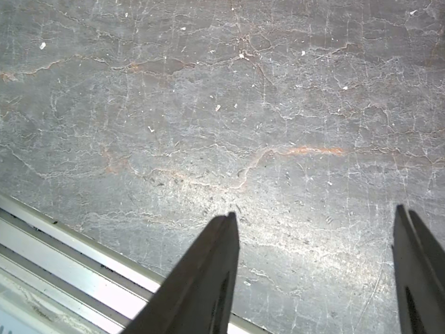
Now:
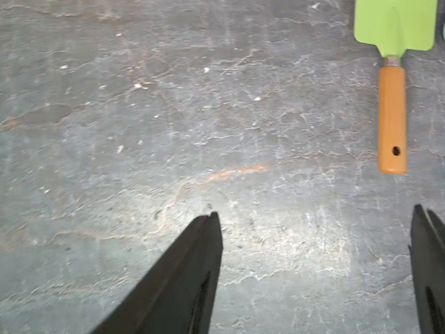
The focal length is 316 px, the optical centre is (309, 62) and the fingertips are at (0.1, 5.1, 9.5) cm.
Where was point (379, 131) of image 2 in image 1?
out of view
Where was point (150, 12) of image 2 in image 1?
out of view
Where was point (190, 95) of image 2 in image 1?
[285, 73]
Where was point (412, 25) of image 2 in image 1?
out of view
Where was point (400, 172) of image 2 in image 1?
out of view
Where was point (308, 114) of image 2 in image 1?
[391, 111]
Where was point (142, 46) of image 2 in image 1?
[251, 22]
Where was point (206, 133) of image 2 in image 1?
[294, 110]
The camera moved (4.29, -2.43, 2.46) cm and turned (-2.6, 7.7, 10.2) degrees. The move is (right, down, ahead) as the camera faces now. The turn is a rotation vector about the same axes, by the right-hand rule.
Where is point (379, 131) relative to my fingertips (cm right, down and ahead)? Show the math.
In image 1: out of view, so can't triangulate
Depth by eye ≈ 25.8 cm
Right of the camera ≈ 5.7 cm
Down from the camera ≈ 5.2 cm
Offset = (right, down, depth) - fingertips = (5.7, 5.2, 25.8) - (0.1, 5.1, 9.5) = (5.6, 0.1, 16.3) cm
Would the fingertips close on that exact spot? no
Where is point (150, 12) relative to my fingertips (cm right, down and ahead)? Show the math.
In image 1: out of view, so can't triangulate
Depth by eye ≈ 29.4 cm
Right of the camera ≈ -14.8 cm
Down from the camera ≈ -4.3 cm
Offset = (right, down, depth) - fingertips = (-14.8, -4.3, 29.4) - (0.1, 5.1, 9.5) = (-14.9, -9.4, 19.9) cm
Would the fingertips close on that exact spot? no
